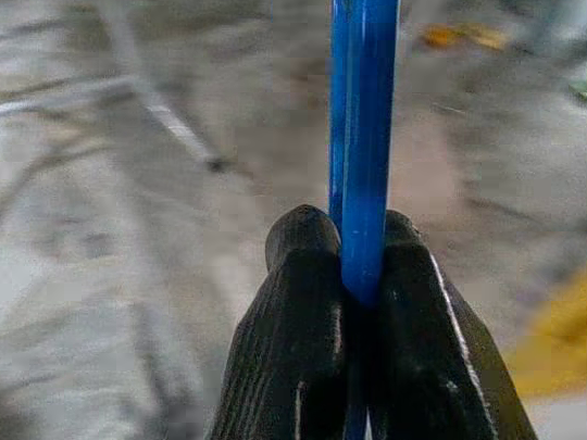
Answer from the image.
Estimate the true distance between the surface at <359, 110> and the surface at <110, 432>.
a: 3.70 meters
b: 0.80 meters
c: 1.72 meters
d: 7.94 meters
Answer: b
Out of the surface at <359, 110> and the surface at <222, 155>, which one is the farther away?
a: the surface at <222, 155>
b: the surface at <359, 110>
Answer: a
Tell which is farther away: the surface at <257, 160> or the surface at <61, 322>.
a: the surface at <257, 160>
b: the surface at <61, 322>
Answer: a
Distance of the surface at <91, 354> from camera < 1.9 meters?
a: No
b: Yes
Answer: b
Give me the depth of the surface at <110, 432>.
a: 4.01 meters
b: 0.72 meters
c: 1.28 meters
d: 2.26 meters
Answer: b
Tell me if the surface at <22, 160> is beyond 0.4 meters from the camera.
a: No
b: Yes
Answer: b
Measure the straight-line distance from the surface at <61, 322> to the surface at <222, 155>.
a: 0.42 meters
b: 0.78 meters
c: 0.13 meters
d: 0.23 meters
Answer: a
